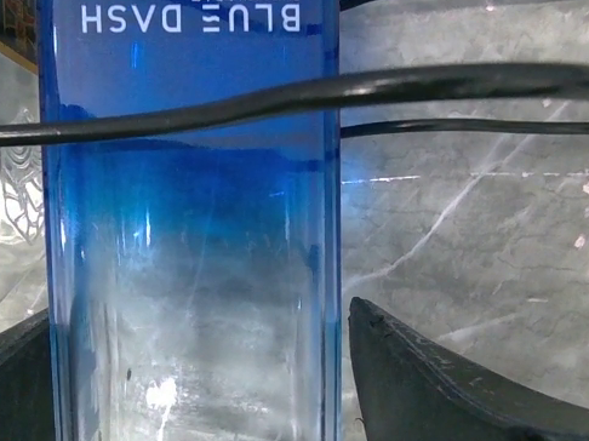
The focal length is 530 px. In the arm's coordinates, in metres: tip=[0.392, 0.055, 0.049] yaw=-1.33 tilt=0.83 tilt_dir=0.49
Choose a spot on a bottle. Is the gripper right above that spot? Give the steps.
Bottle: pixel (195, 224)
Where the gripper would land: (220, 308)
Error right in the image ≈ 0.010 m (measured parallel to the ground, though from here the point appears left of the landing spot)
Error up in the image ≈ 0.026 m
Image right, in the arm's axes = (cos(yaw), sin(yaw)) = (cos(-1.33), sin(-1.33)) = (0.238, -0.971)
Image up, in the arm's axes = (-sin(yaw), cos(yaw)) = (0.971, 0.238)
Move = error right * image right + error up * image up = 0.010 * (0.238, -0.971) + 0.026 * (0.971, 0.238) = (0.028, -0.004) m
Target = tip + move = (0.392, 0.055) + (0.028, -0.004) = (0.420, 0.051) m
Length of the move = sqrt(0.028^2 + (-0.004)^2) = 0.028 m
Lined up (within 0.02 m)? 0.028 >= 0.02, so no
